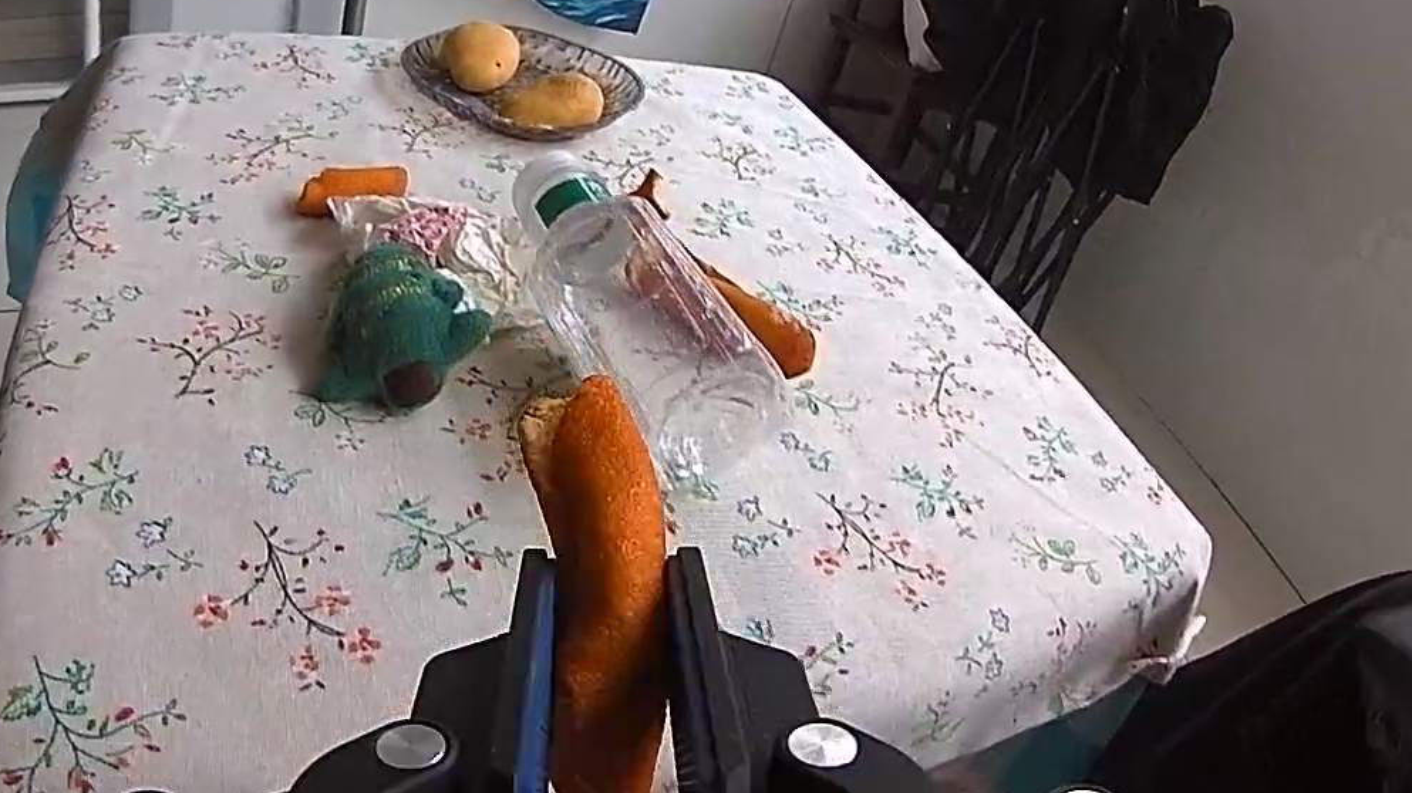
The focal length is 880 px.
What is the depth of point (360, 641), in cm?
22.5
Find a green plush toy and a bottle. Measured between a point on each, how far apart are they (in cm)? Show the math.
Green plush toy: pixel (403, 321), depth ≈ 29.4 cm
Bottle: pixel (711, 365), depth ≈ 28.0 cm
Difference across the image ≈ 10.4 cm
Depth difference = 29.4 - 28.0 = 1.4 cm
Total distance = √(difference across the image² + depth difference²) = √(10.4² + 1.4²) = 10.5 cm
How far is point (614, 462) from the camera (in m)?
0.12
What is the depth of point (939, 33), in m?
1.20
